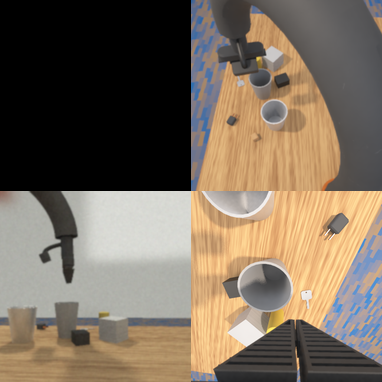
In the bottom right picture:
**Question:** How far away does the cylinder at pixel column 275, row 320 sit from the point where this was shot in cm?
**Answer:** The cylinder at pixel column 275, row 320 appears at a camera distance of 24.0 cm.

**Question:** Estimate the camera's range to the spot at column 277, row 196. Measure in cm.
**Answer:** The spot at column 277, row 196 sits 19.0 cm from the camera.

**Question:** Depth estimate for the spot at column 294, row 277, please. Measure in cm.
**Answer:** The range from the camera to the spot at column 294, row 277 is 25.1 cm.

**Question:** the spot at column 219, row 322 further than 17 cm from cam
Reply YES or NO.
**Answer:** YES

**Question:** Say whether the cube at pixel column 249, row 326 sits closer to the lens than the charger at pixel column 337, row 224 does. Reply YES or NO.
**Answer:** NO

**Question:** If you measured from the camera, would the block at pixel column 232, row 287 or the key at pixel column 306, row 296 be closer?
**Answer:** In the comparison between the block at pixel column 232, row 287 and the key at pixel column 306, row 296, the closer to the camera is the block.

